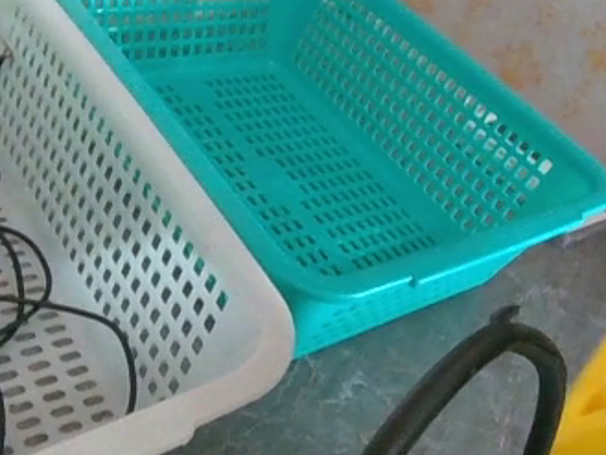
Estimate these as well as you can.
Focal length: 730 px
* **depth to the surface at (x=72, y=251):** 39.0 cm
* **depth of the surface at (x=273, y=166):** 53.4 cm
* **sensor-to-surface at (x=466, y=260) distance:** 34.5 cm
